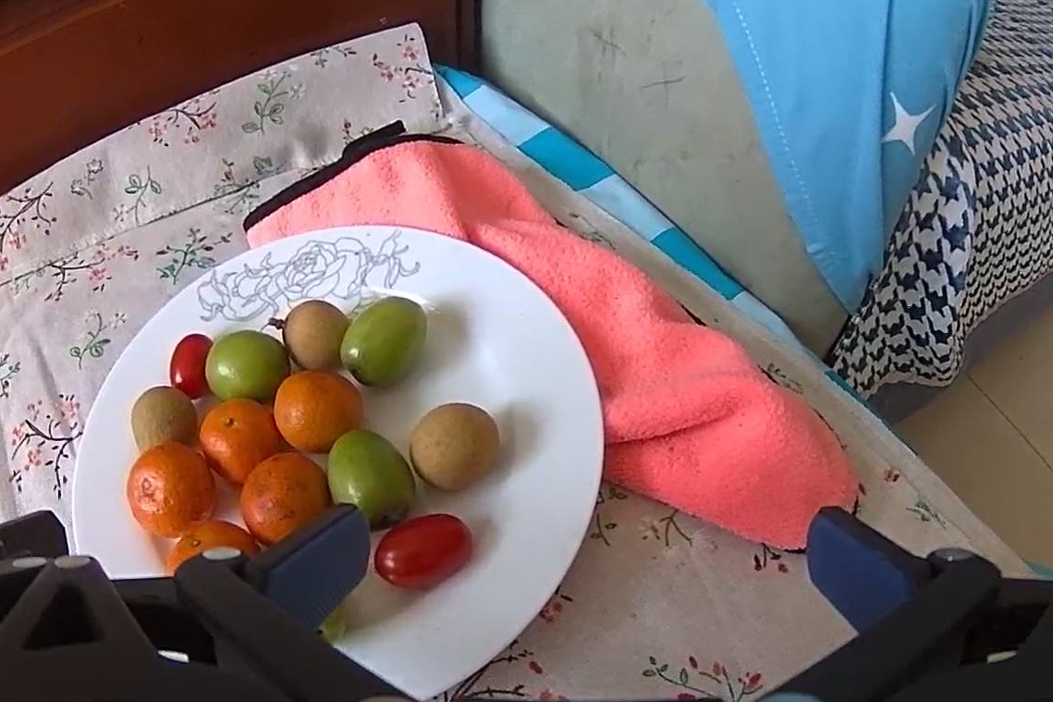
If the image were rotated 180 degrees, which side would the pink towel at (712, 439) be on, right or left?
Left
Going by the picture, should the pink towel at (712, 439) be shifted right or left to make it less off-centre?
Left
